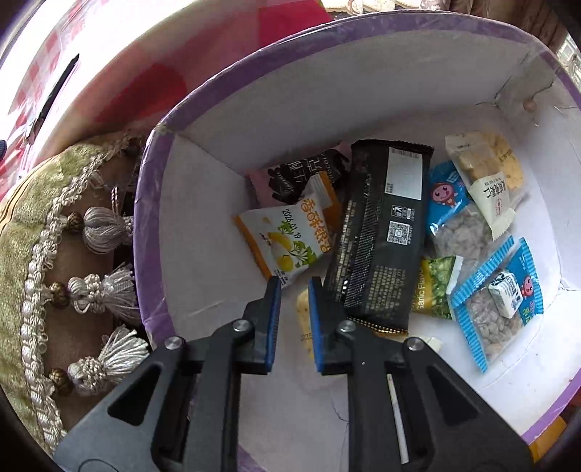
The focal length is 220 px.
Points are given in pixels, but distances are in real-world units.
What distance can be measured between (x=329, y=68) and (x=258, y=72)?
40 millimetres

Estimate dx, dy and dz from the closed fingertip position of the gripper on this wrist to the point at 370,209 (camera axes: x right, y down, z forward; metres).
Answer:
(0.052, -0.048, 0.019)

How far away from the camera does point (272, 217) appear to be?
152 millimetres

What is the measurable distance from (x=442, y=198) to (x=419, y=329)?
10.1 centimetres

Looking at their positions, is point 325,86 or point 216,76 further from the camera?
point 325,86

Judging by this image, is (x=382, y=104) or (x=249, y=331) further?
(x=382, y=104)

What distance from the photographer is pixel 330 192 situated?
0.158 metres

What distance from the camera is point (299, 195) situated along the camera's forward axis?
0.160 metres

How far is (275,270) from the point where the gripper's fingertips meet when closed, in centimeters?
3.0

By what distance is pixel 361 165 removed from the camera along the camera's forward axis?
0.154 meters

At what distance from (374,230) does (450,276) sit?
2.76 inches

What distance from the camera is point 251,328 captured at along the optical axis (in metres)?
0.079

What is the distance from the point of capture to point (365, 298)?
13.6cm

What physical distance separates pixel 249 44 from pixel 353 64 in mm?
59

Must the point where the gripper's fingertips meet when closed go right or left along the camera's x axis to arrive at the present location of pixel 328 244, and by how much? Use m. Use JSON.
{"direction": "right", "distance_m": 0.023}

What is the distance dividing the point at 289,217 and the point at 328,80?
93 mm

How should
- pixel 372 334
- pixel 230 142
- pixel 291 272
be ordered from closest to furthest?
pixel 372 334, pixel 230 142, pixel 291 272

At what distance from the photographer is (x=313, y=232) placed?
153 millimetres

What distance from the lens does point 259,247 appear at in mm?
153

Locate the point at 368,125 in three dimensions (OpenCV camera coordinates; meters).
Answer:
(0.061, -0.083, 0.164)

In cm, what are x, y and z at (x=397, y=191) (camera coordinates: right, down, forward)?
(7.5, -2.5, 14.8)

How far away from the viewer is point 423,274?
141 mm

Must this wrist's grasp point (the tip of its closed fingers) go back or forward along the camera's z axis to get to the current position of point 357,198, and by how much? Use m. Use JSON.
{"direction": "forward", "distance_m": 0.021}

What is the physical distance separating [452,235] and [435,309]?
0.057 m

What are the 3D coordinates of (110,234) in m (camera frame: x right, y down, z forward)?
(-0.096, 0.004, 0.088)

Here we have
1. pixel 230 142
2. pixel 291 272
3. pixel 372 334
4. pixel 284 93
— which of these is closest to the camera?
pixel 372 334

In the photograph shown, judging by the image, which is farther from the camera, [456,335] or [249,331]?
[456,335]
